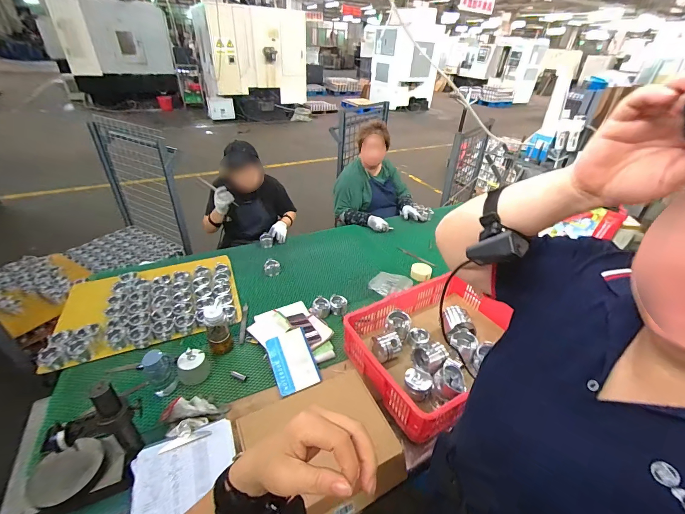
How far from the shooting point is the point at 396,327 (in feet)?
3.718

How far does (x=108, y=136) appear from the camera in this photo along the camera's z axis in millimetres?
2052

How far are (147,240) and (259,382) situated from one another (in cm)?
177.2

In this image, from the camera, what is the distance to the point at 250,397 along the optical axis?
38.20 inches

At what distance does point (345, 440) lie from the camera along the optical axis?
27.8 cm

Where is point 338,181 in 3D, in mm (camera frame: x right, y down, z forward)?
(-22, -470, 1949)

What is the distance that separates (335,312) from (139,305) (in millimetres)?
761

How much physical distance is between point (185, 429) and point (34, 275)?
1555mm

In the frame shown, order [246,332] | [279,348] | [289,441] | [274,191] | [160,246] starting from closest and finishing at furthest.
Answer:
[289,441] → [279,348] → [246,332] → [274,191] → [160,246]

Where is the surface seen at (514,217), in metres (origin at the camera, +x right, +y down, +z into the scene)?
(0.217, -0.050, 0.393)

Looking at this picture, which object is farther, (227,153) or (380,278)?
(227,153)

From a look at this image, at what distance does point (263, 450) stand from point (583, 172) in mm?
422

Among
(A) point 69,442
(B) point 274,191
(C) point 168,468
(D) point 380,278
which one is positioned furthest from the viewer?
(B) point 274,191

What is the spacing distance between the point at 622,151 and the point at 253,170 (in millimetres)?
1623

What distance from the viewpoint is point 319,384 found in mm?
973

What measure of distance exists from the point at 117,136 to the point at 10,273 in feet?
3.386

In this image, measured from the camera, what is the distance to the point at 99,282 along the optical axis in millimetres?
1300

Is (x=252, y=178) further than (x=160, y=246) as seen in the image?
No

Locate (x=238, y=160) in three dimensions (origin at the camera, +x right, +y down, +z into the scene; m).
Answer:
(-0.528, -0.488, 1.580)

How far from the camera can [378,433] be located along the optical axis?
82.6cm

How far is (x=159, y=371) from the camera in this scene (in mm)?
943

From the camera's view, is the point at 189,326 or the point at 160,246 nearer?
the point at 189,326

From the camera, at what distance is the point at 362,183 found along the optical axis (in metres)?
1.996
